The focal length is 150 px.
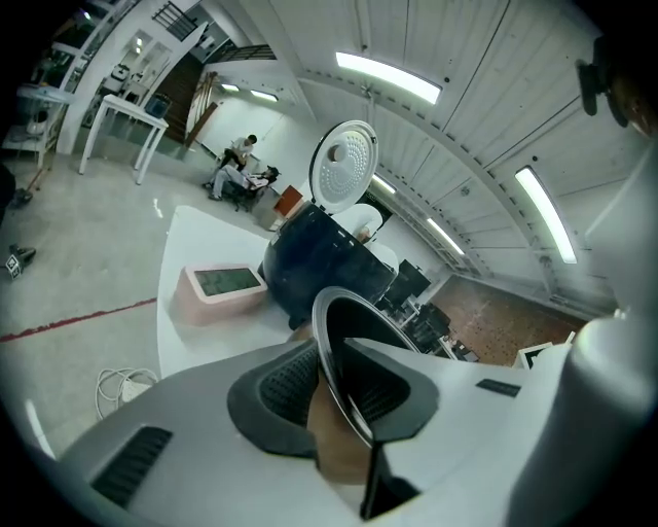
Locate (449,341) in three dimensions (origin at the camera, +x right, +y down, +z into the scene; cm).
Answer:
(269.1, 177.3, 274.2)

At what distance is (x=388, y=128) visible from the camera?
2089mm

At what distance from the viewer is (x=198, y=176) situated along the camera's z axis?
6.672 ft

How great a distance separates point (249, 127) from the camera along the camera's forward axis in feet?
10.08

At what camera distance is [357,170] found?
1.409 feet

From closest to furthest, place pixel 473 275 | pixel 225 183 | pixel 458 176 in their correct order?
pixel 458 176 → pixel 225 183 → pixel 473 275

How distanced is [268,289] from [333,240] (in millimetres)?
165

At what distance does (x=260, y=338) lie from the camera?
0.716 feet

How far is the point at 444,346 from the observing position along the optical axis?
2330 millimetres

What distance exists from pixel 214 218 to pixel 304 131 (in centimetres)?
385.3

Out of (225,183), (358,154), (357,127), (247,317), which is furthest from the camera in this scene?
(225,183)

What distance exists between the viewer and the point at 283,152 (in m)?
3.06

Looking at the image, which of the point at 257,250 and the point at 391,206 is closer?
the point at 257,250

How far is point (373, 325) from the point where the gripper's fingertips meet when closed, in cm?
6.7

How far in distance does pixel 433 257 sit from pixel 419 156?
340.6cm

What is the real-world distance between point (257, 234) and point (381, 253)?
77.92 inches

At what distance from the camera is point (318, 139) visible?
2.91 metres

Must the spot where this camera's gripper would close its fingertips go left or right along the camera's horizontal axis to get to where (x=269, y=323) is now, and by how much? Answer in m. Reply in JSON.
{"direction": "left", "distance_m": 0.114}

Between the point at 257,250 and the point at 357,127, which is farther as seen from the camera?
the point at 257,250

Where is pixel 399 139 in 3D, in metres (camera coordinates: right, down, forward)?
(1.223, -2.163, 2.167)

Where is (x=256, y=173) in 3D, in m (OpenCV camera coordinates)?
(-1.426, -1.733, 2.614)

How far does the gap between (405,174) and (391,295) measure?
104.84 inches

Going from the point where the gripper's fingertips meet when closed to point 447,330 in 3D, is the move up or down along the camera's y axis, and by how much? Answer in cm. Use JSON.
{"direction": "down", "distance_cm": 122.5}

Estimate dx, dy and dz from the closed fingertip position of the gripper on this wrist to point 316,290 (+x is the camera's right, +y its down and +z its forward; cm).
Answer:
(-3.1, -0.6, 14.6)

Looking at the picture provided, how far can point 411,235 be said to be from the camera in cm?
453.4

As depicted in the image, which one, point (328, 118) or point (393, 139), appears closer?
point (393, 139)

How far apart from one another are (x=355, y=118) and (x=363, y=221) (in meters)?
2.54
